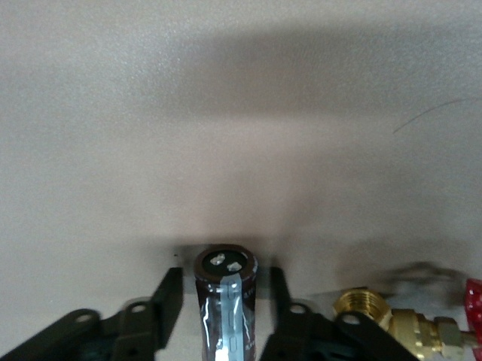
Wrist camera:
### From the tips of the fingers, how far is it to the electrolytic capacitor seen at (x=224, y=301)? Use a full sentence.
The distance from the fingertips to the electrolytic capacitor seen at (x=224, y=301) is 37 mm.

